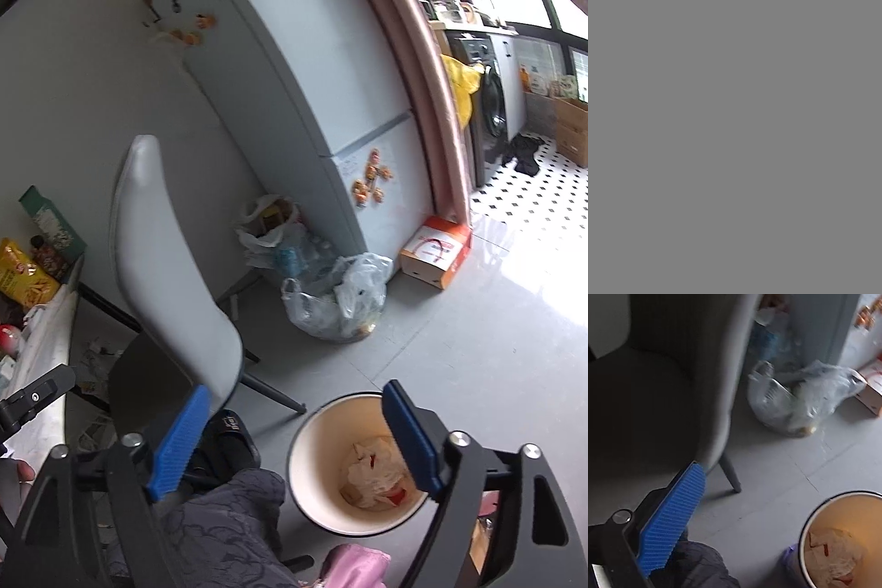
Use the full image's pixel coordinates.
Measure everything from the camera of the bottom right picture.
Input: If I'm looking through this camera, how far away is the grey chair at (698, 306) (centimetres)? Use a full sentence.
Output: From where the picture was taken, the grey chair at (698, 306) is about 43 centimetres away.
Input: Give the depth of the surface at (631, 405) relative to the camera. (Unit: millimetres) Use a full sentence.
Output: The surface at (631, 405) appears at a camera distance of 551 millimetres.
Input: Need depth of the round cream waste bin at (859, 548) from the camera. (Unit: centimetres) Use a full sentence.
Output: Along the camera's viewing axis, the round cream waste bin at (859, 548) is 61 centimetres out.
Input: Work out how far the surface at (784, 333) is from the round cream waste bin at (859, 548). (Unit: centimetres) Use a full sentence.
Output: The round cream waste bin at (859, 548) lies at a distance from the surface at (784, 333) of about 77 centimetres.
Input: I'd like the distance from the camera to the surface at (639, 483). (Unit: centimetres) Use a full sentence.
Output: In this image, the depth of the surface at (639, 483) is roughly 47 centimetres.
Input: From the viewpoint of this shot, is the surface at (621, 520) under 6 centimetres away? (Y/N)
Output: N
